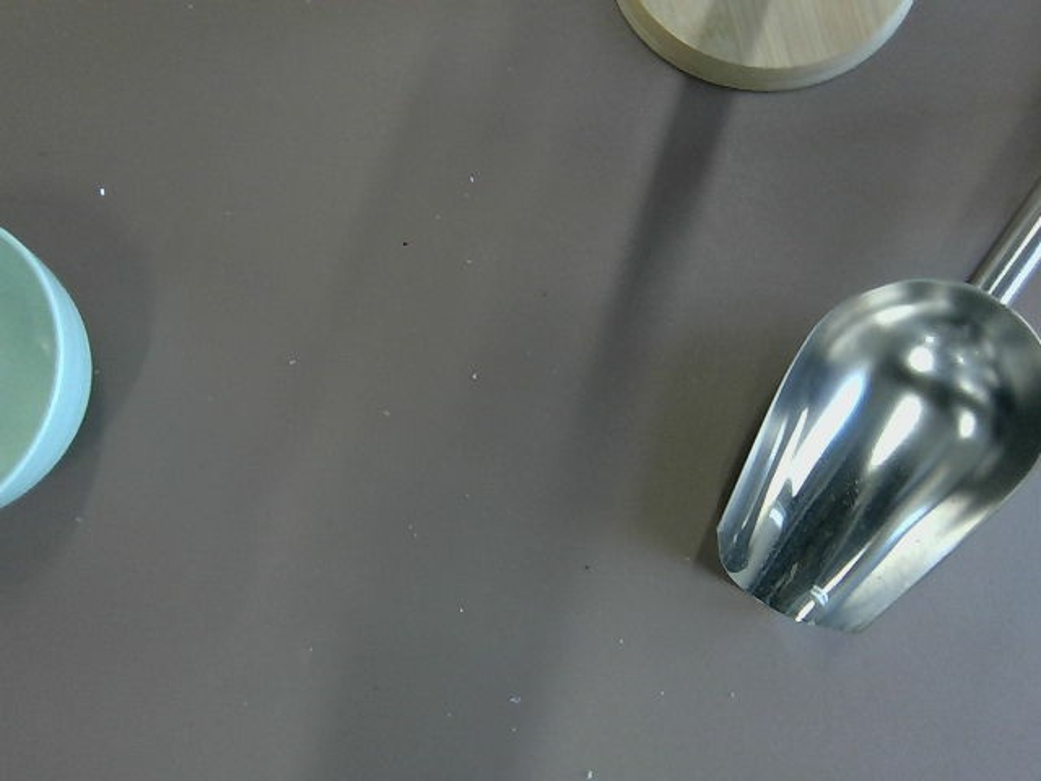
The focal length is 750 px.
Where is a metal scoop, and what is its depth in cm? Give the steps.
Pixel: (901, 430)
Opposite edges: (826, 316), (1000, 505)
Span in pixels = √((1000 − 826)² + (505 − 316)²) = 257 px
Actual span ≈ 9.6 cm
Depth = focal length × actual span / span in pixels = 750 × 9.6 / 257 = 28.0 cm
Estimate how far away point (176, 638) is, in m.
0.328
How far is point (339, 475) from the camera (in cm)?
33.4
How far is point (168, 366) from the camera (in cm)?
34.6
